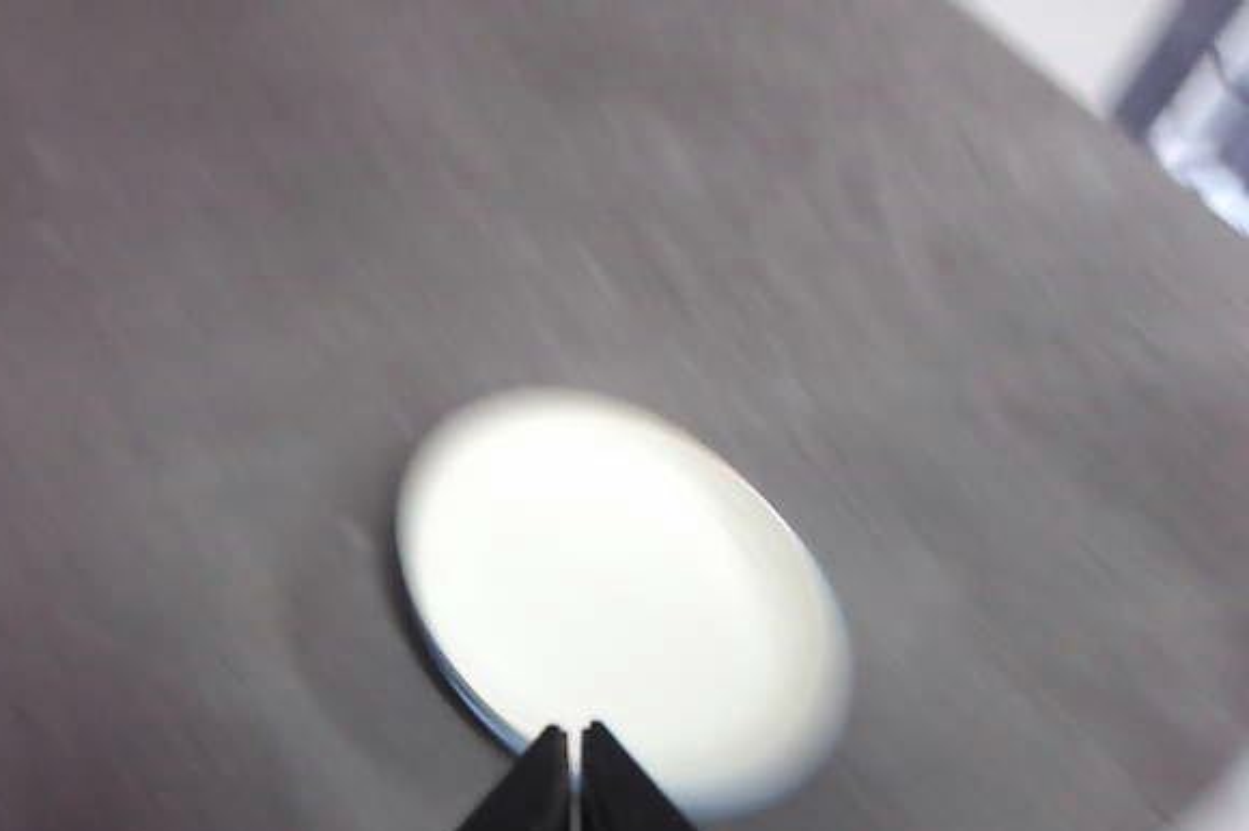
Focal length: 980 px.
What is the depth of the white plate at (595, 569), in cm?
47.1
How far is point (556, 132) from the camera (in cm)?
73.5
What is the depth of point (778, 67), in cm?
89.6
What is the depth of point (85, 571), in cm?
41.4
